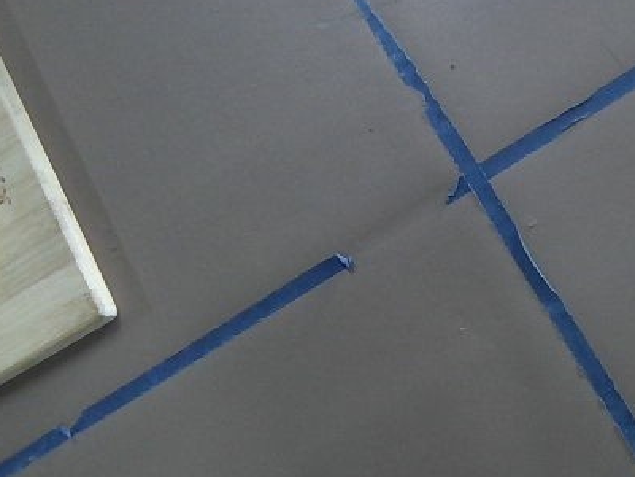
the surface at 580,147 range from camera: 37.0 cm
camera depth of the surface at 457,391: 37.6 cm
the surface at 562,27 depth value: 37.7 cm
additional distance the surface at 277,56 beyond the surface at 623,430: 6.2 cm
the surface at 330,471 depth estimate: 39.0 cm
